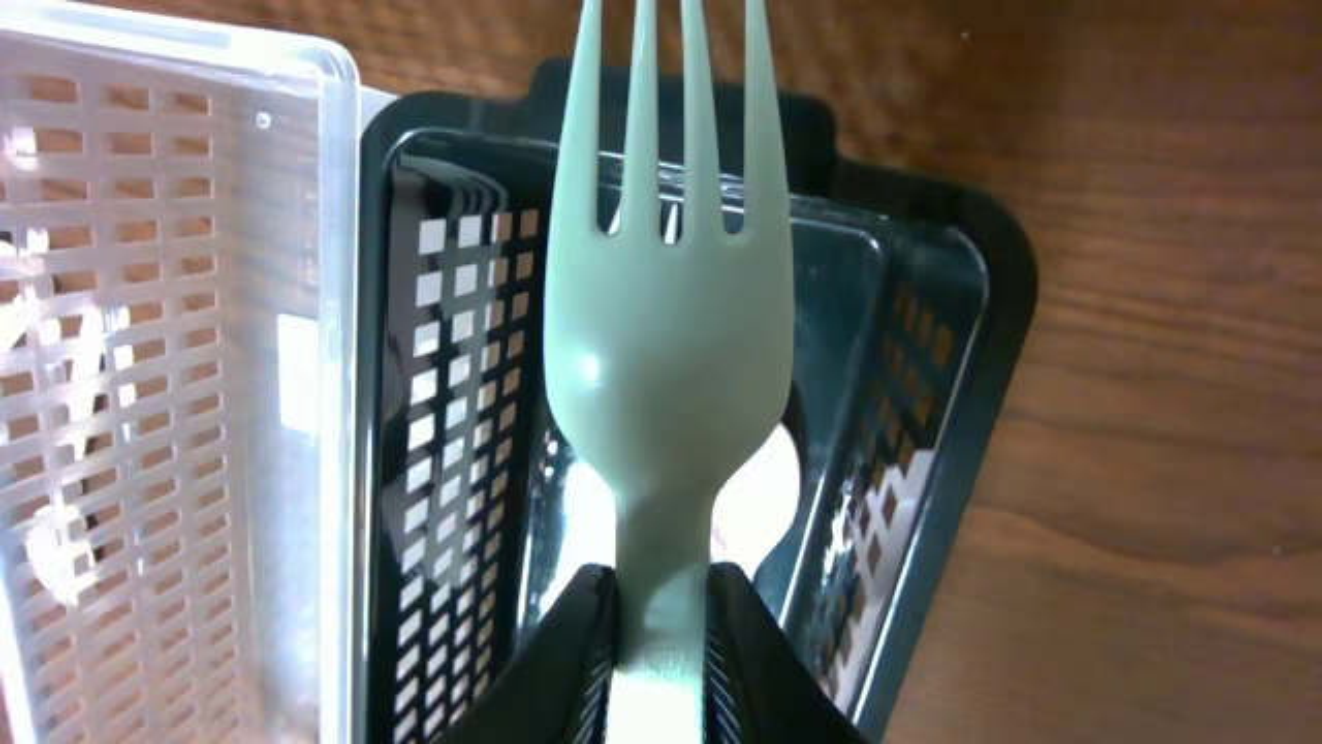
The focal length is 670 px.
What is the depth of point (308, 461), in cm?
26.2
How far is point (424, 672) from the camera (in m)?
0.20
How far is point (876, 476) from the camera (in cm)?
16.3
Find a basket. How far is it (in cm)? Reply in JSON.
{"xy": [878, 280], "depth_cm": 19.3}
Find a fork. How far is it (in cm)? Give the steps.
Location: (668, 352)
Edge pixels: (546, 370), (790, 370)
Size in pixels = 790 - 546 = 244 px
Actual size ≈ 3.5 cm
Depth = focal length × actual size / size in pixels = 670 × 3.5 / 244 = 9.6 cm
